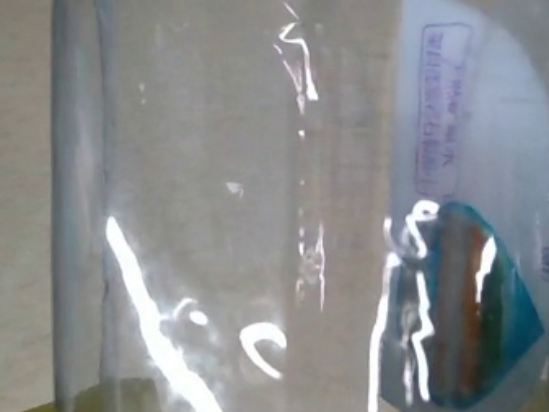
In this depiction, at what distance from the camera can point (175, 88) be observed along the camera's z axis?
9.86 inches

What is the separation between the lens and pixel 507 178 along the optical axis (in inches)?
8.36

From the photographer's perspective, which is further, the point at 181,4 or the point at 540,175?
the point at 181,4

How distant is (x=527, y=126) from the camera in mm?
214

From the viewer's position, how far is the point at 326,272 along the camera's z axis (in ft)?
0.73

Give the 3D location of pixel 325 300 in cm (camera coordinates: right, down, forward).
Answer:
(1.8, 3.2, 22.1)

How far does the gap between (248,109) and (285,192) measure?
36mm

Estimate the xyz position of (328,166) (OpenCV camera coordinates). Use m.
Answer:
(0.020, -0.014, 0.228)

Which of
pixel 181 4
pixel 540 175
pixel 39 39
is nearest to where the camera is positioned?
pixel 540 175

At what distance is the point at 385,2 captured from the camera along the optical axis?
0.766 feet

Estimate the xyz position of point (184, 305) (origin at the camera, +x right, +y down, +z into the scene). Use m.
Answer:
(-0.032, 0.036, 0.236)

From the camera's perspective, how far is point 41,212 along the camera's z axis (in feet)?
1.43

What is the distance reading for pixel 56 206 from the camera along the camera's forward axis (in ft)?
1.40

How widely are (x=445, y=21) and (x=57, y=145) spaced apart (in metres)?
0.30

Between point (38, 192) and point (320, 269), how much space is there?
0.28 meters

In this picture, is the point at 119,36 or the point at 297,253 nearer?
the point at 297,253

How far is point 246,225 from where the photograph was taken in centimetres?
23.4

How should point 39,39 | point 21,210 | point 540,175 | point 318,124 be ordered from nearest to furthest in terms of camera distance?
point 540,175 → point 318,124 → point 21,210 → point 39,39

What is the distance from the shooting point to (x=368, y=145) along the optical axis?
0.23m

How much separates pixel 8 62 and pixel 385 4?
38.7 cm

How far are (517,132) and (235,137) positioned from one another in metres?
0.10

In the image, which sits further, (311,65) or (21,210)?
(21,210)

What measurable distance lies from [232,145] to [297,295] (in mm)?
61
